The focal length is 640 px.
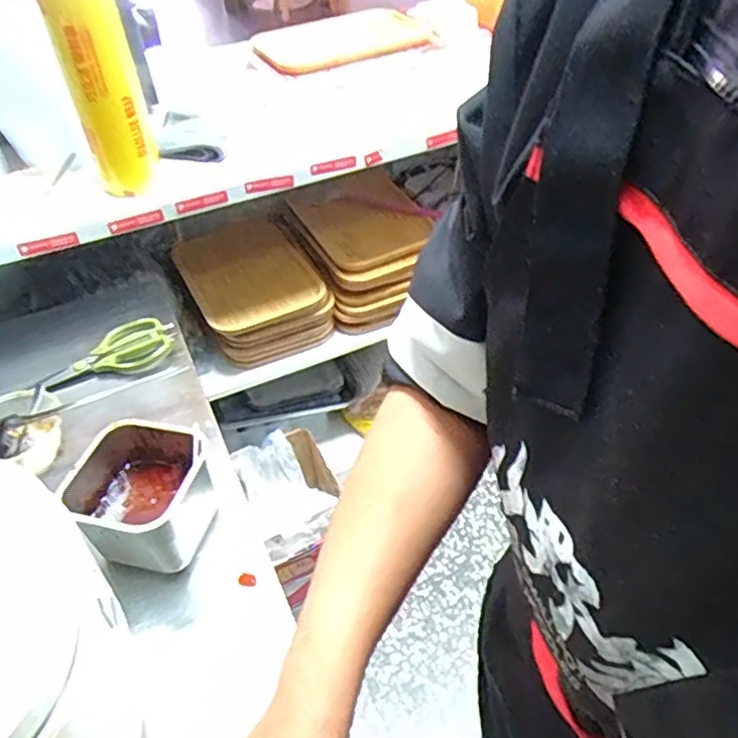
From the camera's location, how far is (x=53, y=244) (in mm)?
904

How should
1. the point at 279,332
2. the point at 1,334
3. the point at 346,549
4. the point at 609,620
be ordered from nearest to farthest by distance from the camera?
the point at 609,620, the point at 346,549, the point at 1,334, the point at 279,332

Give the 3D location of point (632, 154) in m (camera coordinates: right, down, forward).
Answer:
(0.080, -0.065, 0.193)

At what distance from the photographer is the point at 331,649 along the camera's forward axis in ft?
1.180

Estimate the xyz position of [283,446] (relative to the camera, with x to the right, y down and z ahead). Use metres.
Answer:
(-0.186, 0.168, 1.384)

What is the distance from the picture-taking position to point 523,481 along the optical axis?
27.9 centimetres

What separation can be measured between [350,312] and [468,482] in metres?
0.949

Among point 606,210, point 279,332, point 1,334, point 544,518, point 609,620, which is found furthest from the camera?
point 279,332

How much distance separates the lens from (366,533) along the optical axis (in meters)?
0.375

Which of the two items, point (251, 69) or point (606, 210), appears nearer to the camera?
point (606, 210)

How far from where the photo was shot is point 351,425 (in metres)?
1.625

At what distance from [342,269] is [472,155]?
1020 mm

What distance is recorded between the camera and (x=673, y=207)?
0.590 feet

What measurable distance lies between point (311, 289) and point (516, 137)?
1026mm

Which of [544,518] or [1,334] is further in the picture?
[1,334]

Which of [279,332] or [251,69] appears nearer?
[279,332]

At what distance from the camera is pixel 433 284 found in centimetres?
35.8

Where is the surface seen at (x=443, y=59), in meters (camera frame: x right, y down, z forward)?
(0.171, -0.713, 1.467)

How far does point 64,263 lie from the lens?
1136mm

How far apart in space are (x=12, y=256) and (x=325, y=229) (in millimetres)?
676

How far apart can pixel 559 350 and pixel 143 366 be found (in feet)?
2.340

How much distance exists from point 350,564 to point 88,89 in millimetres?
856

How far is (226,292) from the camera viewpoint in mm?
1257
